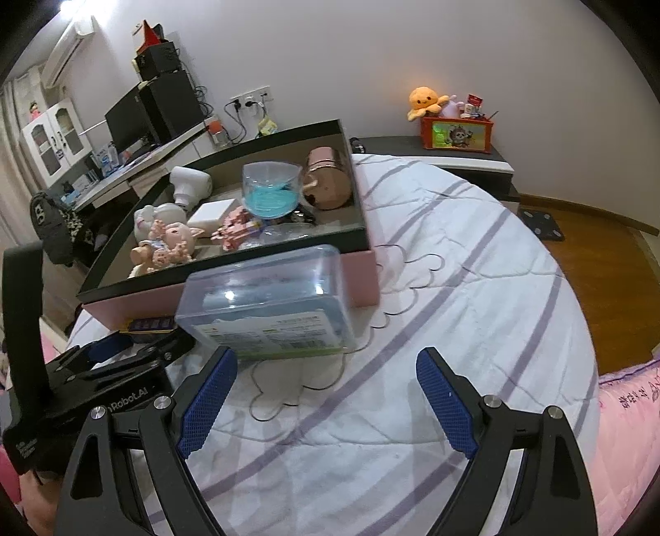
Question: Compared to the spot at (496, 320), how much farther from the lens is the orange bin near (456, 134)?
1. 115.2 cm 2. 73.5 cm 3. 283.1 cm 4. 180.6 cm
Answer: 2

Question: Compare the storage box near (363, 280) with the copper tin near (328, 177): which one is closer to the camera?
1. the storage box 2. the copper tin
Answer: 1

Question: In the actual world, the copper tin near (328, 177) is how far from the storage box near (363, 280)?
1. 34.1 cm 2. 23.4 cm 3. 11.0 cm 4. 16.0 cm
Answer: 3

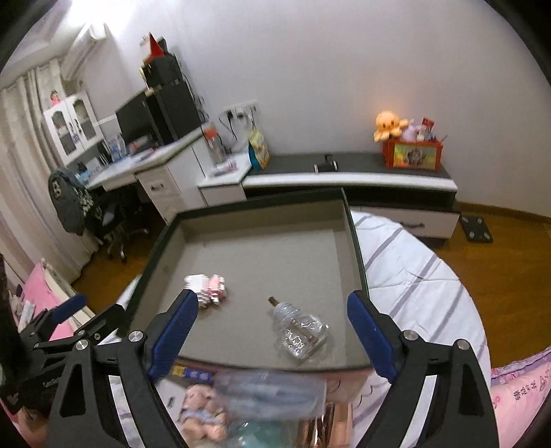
Question: Compared to the doll near (203, 410), how much farther from the lens is the spot at (152, 192)?
1. 47.8 cm 2. 22.3 cm 3. 102.2 cm
Answer: 3

Question: Compare the spot at (154, 176) with the grey floor near (262, 252): which one is closer to the camera?
1. the spot at (154, 176) 2. the grey floor near (262, 252)
Answer: 2

Question: In the actual world, the grey floor near (262, 252) is how far from the doll near (203, 410)?
1. 12.2 cm 2. 22.3 cm
Answer: 2

